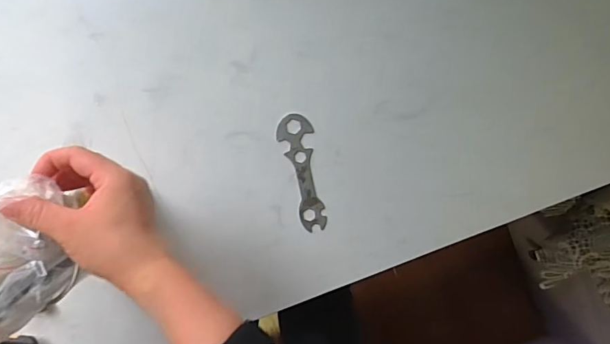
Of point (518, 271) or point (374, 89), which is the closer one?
point (374, 89)

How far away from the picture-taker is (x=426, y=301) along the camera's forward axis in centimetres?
124.0

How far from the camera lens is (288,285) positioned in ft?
1.65

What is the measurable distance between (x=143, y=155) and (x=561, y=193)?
18.94 inches

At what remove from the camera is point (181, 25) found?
47.2 cm

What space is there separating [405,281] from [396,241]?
804 mm

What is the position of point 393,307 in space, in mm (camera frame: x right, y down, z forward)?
(251, 380, 1270)

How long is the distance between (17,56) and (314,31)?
0.31 metres

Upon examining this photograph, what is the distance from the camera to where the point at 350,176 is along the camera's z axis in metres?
0.50

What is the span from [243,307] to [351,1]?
347 millimetres

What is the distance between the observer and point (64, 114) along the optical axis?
476 mm

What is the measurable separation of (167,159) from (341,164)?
19.0 centimetres

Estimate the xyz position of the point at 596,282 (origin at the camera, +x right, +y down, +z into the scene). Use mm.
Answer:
(499, 189, 772)

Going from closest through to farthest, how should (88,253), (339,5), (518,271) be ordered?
(88,253) < (339,5) < (518,271)

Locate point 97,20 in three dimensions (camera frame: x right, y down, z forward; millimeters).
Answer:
(-216, -157, 467)

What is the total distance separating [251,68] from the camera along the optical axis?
479 mm

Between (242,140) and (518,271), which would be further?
(518,271)

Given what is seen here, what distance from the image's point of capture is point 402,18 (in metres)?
0.48

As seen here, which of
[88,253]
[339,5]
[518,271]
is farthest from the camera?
[518,271]

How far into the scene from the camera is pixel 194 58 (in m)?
0.48

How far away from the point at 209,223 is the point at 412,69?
0.913ft

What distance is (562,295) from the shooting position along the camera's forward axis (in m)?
0.99
